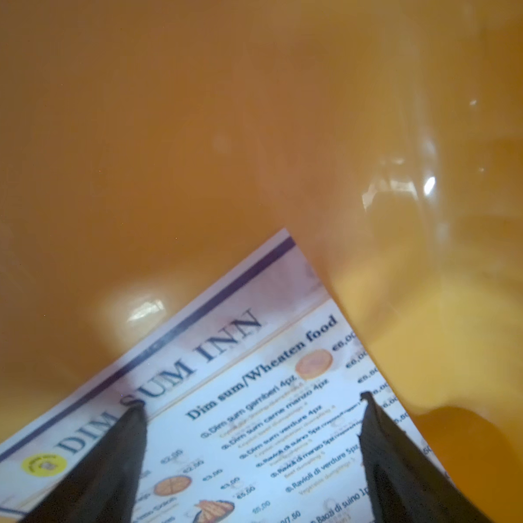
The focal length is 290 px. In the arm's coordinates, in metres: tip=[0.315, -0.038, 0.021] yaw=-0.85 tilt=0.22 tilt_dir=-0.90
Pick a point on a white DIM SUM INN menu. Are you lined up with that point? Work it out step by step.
White DIM SUM INN menu: pixel (236, 348)
Going straight down, the gripper lands at: (246, 391)
Error right in the image ≈ -0.003 m
Error up in the image ≈ 0.020 m
Image right, in the arm's axes = (cos(yaw), sin(yaw)) = (cos(-0.85), sin(-0.85)) = (0.660, -0.751)
Image up, in the arm's axes = (-sin(yaw), cos(yaw)) = (0.751, 0.660)
Move = error right × image right + error up × image up = -0.003 × (0.660, -0.751) + 0.020 × (0.751, 0.660) = (0.013, 0.015) m
New position = tip + move = (0.315, -0.038) + (0.013, 0.015) = (0.328, -0.023) m
Length of the move = √(0.013² + 0.015²) = 0.01985 m
Lined up (within 0.02 m)? 0.01985 < 0.02, so yes
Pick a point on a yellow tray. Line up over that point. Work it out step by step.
Yellow tray: pixel (68, 135)
Going straight down, the gripper lands at: (246, 391)
Error right in the image ≈ -0.036 m
Error up in the image ≈ 0.081 m
Image right, in the arm's axes = (cos(yaw), sin(yaw)) = (cos(-0.85), sin(-0.85)) = (0.660, -0.751)
Image up, in the arm's axes = (-sin(yaw), cos(yaw)) = (0.751, 0.660)
Move = error right × image right + error up × image up = -0.036 × (0.660, -0.751) + 0.081 × (0.751, 0.660) = (0.037, 0.080) m
New position = tip + move = (0.315, -0.038) + (0.037, 0.080) = (0.352, 0.042) m
Length of the move = √(0.037² + 0.080²) = 0.088 m
Lined up already (within 0.02 m)? 0.088 ≥ 0.02, so no
